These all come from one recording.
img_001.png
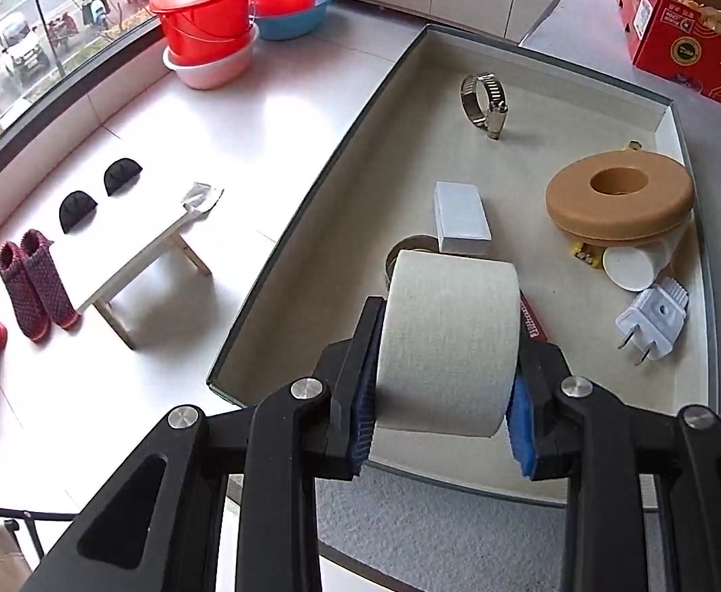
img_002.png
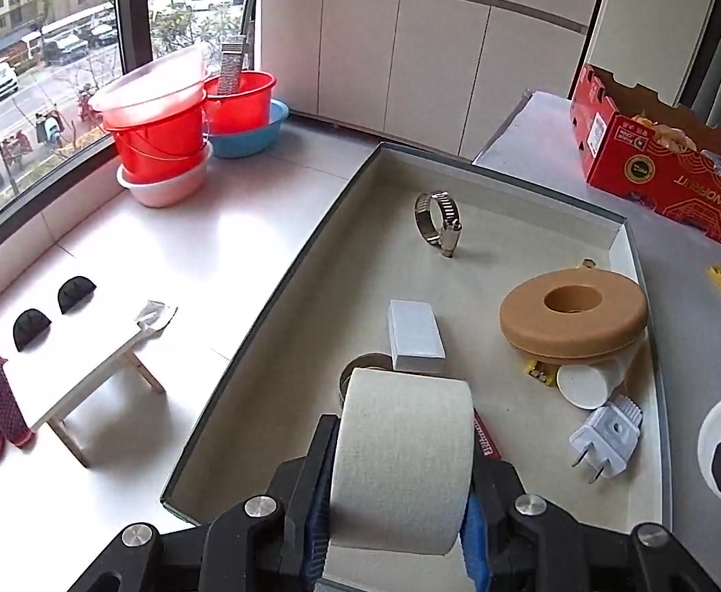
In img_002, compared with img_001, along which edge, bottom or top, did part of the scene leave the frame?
bottom
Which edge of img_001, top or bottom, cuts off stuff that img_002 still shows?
top
